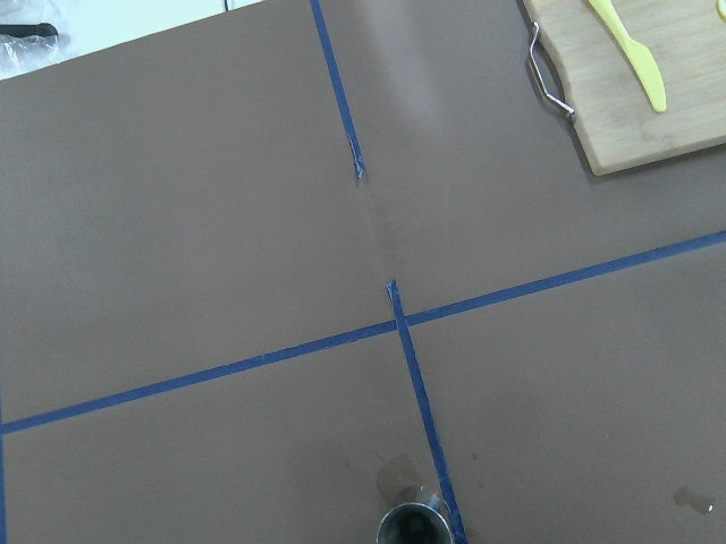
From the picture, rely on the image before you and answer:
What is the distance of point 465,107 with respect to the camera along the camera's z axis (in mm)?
537

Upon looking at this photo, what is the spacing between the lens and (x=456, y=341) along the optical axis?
0.475m

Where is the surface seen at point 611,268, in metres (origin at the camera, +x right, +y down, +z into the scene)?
(0.224, -0.006, 0.476)

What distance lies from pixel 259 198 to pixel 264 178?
2.3cm

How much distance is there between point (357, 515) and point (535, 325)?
0.225 meters

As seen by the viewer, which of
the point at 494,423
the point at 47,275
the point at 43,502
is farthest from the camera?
the point at 47,275

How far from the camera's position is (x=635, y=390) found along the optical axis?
0.446m

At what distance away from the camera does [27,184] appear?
577 millimetres

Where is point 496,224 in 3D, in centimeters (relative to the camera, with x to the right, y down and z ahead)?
(12.6, -4.7, 50.0)

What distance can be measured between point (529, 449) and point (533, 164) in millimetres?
264

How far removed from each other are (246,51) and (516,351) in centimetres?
43.1

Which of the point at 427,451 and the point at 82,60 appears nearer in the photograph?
the point at 427,451

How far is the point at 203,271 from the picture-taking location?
523mm

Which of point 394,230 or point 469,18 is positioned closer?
point 394,230

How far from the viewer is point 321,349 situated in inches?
19.23

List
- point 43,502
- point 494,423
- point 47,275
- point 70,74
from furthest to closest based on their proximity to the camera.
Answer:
point 70,74 → point 47,275 → point 43,502 → point 494,423

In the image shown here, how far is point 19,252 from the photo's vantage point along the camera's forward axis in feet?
1.821

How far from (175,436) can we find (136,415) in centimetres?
4.4

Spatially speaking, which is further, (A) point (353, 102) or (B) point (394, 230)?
(A) point (353, 102)

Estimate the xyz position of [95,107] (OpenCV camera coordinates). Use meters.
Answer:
(-0.301, -0.189, 0.593)

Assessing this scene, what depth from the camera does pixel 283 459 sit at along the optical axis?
466 mm

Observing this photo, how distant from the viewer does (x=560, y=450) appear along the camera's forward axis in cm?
44.0

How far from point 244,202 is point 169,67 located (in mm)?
196
